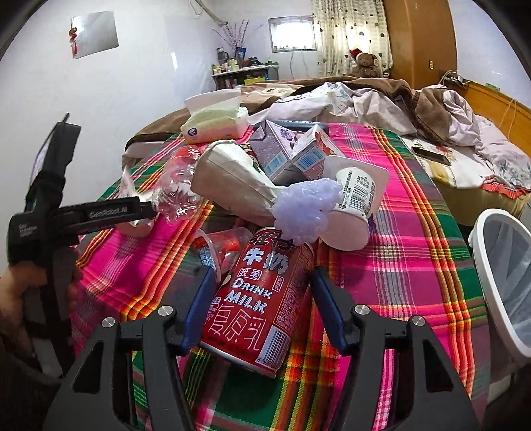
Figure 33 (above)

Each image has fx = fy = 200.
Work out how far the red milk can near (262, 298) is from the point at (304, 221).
4.4 centimetres.
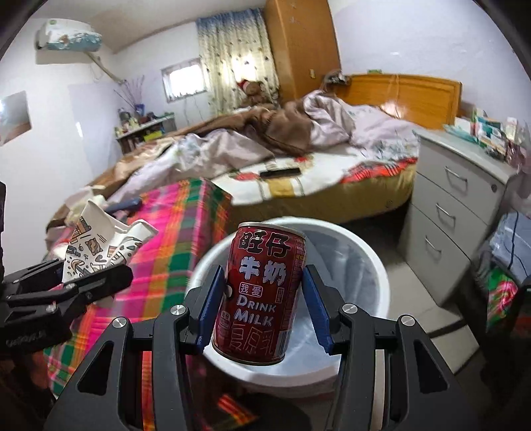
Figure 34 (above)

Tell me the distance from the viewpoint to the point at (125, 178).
65.4 centimetres.
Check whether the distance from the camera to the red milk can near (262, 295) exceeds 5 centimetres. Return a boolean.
True
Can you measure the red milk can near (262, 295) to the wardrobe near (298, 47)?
216.2 centimetres.
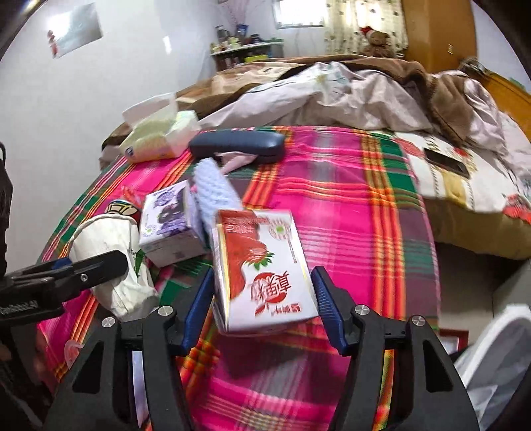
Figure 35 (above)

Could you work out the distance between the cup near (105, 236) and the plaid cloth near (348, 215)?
20.9 centimetres.
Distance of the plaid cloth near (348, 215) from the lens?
17.5 centimetres.
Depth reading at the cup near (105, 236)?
12.8 centimetres.
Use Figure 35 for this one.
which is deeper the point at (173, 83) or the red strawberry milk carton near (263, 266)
The point at (173, 83).
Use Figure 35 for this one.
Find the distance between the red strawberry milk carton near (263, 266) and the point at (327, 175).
15.0 centimetres.
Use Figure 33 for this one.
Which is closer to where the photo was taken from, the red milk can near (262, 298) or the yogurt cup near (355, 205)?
The red milk can.
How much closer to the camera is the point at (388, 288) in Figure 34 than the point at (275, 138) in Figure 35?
5.8 centimetres.
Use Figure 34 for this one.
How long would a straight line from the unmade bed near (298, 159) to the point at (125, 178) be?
71.6 centimetres.
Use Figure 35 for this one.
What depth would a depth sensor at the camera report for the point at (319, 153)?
24.5 centimetres.
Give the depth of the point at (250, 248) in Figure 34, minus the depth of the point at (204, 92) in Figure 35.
-58.5 centimetres.
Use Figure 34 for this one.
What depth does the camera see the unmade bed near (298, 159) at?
84.8 centimetres.
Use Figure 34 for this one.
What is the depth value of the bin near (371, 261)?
22.1 centimetres.
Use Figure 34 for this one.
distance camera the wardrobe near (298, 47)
140.0 centimetres.
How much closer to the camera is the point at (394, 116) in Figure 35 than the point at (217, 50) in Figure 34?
141.3 centimetres.
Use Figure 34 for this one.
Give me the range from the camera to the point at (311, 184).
66.3 centimetres.
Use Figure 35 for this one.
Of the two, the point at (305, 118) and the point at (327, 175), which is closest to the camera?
The point at (327, 175).
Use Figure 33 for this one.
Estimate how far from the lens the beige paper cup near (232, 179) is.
16.7 centimetres.
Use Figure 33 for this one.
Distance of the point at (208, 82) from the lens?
193.3 centimetres.
